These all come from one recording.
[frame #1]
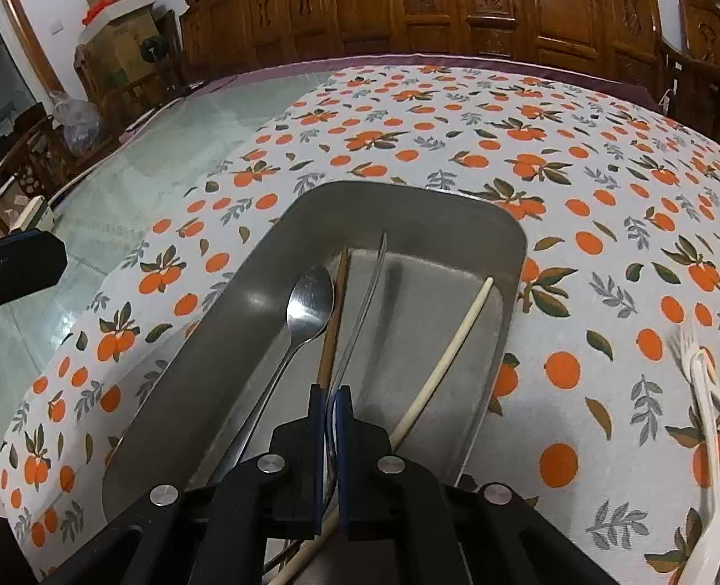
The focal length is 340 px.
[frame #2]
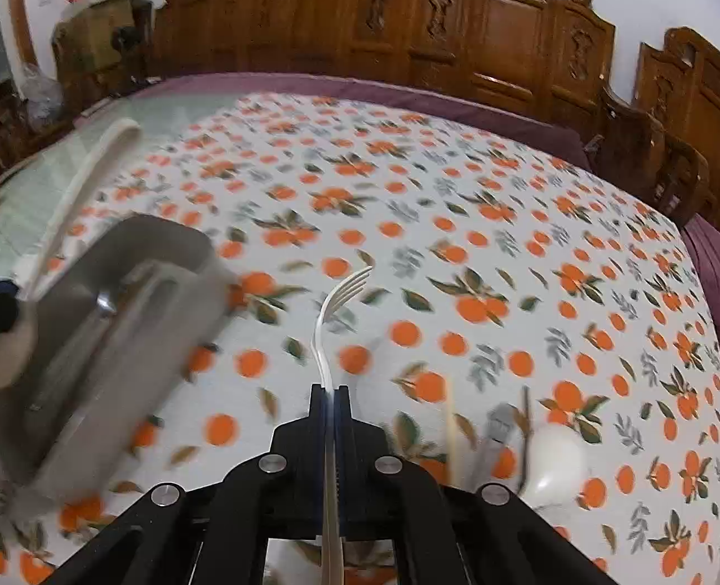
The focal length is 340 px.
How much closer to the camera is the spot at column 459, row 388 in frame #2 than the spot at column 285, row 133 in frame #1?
17.3 centimetres
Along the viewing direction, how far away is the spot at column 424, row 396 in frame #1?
Approximately 15.5 centimetres
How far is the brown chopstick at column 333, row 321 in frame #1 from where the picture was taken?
Approximately 18.9 centimetres
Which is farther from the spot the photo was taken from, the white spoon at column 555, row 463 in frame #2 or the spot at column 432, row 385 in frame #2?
The spot at column 432, row 385 in frame #2
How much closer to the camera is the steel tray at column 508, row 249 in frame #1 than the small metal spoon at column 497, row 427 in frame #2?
3.4 centimetres
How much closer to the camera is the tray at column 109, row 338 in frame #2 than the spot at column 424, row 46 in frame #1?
73.2 centimetres
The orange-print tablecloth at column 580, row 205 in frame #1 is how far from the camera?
Approximately 22.2 centimetres
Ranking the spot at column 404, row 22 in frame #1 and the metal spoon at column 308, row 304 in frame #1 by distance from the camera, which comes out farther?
The spot at column 404, row 22 in frame #1
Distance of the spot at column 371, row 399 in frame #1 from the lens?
Approximately 15.9 centimetres
